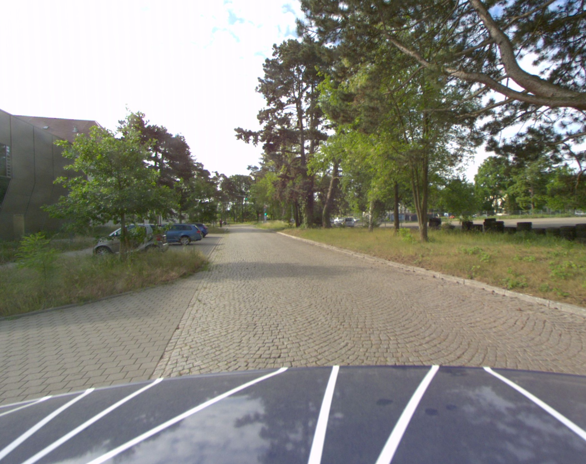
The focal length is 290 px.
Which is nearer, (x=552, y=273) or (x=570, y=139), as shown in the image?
(x=552, y=273)

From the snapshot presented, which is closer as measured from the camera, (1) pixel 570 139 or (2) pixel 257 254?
(1) pixel 570 139

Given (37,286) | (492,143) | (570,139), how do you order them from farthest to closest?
(492,143) > (570,139) > (37,286)

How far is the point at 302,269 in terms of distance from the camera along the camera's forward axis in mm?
9898

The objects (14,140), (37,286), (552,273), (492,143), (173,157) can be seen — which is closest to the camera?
(552,273)

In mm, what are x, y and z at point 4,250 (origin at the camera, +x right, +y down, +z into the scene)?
(-12182, 753, 14817)

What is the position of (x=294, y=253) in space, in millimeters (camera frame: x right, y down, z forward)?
(210, 1023, 14247)

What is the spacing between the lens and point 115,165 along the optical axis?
34.7ft

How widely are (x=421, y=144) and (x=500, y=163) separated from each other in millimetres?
4145

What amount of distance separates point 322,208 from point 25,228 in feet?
86.2

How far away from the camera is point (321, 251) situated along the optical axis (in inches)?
600

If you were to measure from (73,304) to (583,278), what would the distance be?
1046 cm

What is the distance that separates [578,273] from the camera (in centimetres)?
593

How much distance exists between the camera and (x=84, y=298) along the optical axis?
6611 millimetres

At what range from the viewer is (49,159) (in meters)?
31.0

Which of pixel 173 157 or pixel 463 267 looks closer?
pixel 463 267

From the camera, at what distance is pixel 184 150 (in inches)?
1916

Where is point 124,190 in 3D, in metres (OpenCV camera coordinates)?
(-6.04, -1.55, 11.84)

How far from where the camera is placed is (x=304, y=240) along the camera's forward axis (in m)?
22.1

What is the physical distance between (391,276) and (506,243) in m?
7.54

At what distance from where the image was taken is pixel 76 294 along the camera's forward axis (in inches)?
271

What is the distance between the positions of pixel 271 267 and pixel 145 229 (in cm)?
687

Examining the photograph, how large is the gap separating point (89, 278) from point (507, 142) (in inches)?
516
